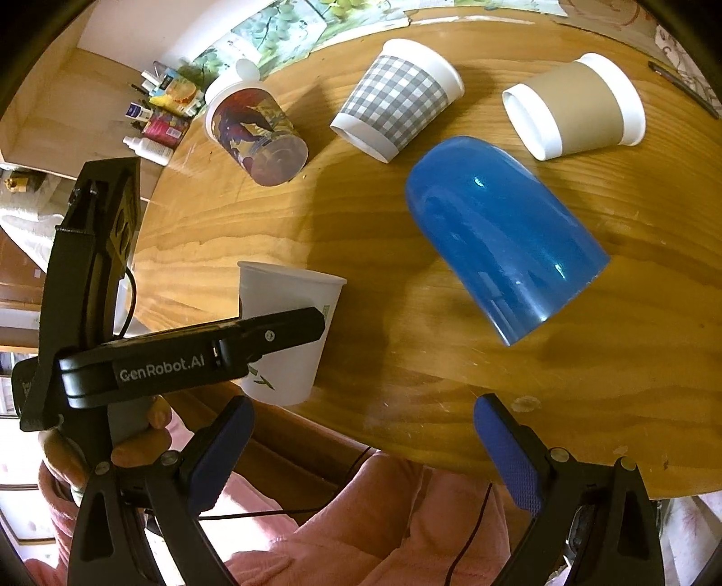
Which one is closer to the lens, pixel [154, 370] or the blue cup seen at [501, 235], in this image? pixel [154, 370]
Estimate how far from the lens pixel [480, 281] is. approx. 118 mm
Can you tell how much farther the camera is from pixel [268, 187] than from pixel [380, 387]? approx. 66 mm
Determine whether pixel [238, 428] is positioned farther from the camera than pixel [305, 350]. no
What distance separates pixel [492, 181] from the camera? approx. 105 mm
